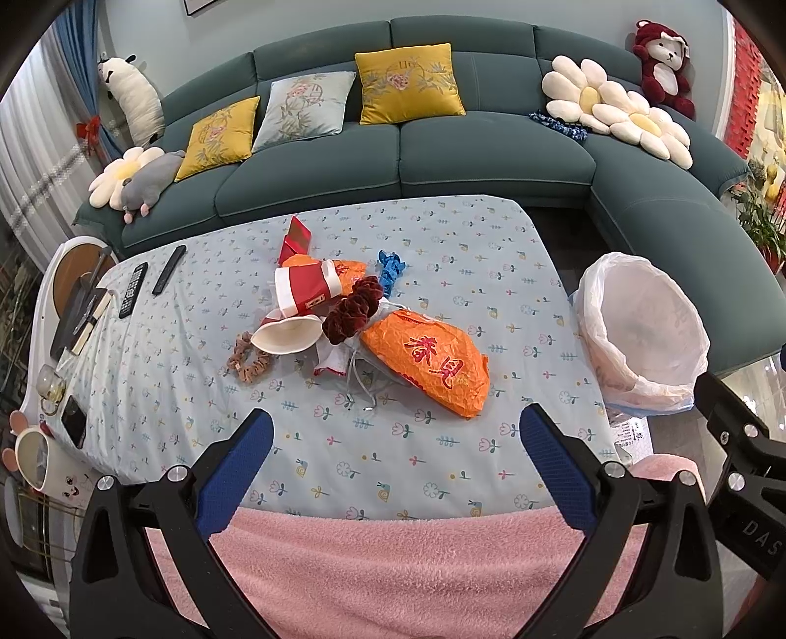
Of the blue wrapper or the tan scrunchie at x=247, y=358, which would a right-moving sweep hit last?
The blue wrapper
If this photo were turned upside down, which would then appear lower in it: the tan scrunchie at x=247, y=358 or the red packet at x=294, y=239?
The red packet
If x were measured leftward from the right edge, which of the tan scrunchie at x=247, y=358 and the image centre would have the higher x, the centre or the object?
The object
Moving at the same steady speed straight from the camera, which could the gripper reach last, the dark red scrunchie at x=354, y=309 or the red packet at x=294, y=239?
The red packet
